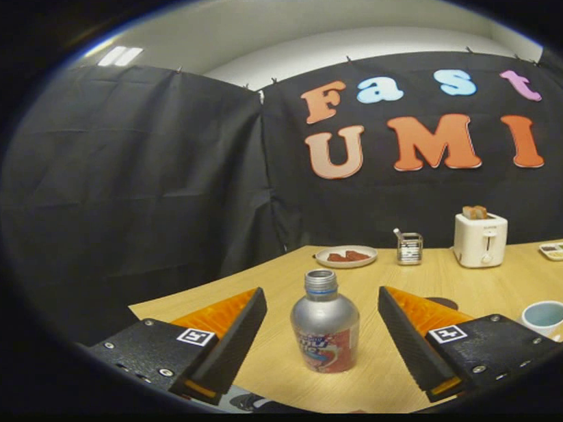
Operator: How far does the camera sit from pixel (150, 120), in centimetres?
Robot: 81.2 centimetres
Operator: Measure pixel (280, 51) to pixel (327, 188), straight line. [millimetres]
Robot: 1334 millimetres
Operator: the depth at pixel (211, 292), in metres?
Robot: 0.539 metres
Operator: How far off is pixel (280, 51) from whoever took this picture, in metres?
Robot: 1.312 metres
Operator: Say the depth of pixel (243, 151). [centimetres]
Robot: 120.5 centimetres
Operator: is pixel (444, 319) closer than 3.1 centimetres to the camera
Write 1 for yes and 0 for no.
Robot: 0
